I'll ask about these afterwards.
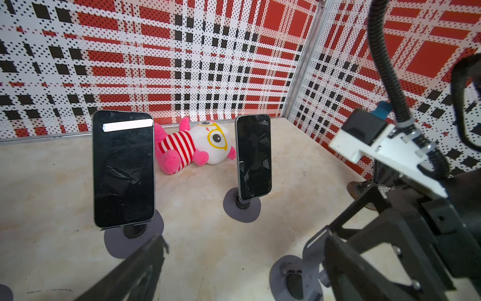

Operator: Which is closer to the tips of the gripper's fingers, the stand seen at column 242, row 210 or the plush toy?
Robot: The stand
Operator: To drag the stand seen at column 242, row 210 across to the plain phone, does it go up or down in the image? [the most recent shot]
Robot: Up
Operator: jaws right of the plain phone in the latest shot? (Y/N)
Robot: N
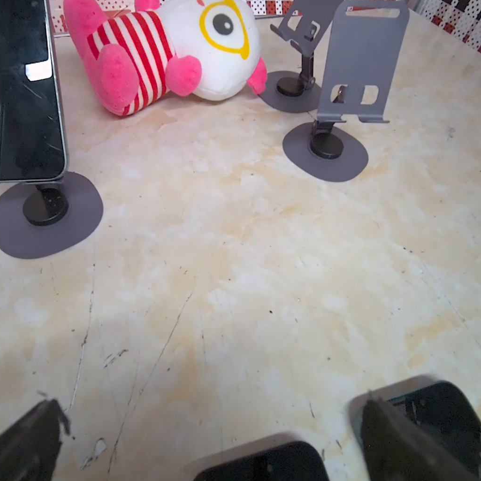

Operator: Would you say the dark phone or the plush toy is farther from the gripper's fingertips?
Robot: The plush toy
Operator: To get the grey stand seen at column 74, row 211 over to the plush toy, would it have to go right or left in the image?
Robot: Right
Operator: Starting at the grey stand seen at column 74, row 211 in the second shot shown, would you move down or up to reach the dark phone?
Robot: Down
